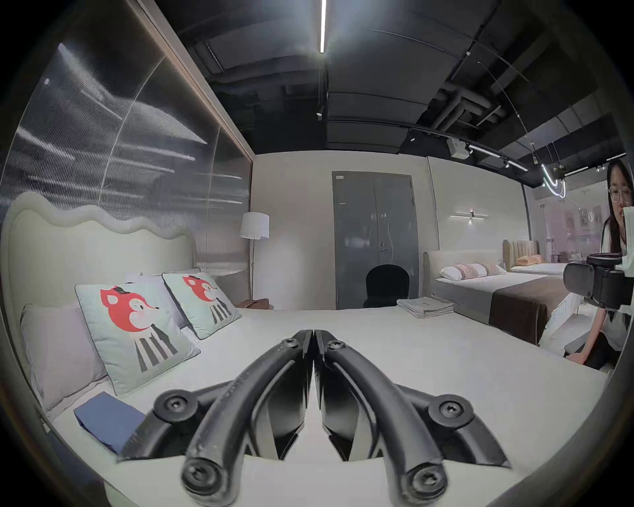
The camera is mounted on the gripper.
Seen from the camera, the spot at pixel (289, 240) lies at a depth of 2.9 metres.
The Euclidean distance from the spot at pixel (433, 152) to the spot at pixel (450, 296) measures 2.8 metres.
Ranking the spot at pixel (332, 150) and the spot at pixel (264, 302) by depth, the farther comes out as the spot at pixel (332, 150).
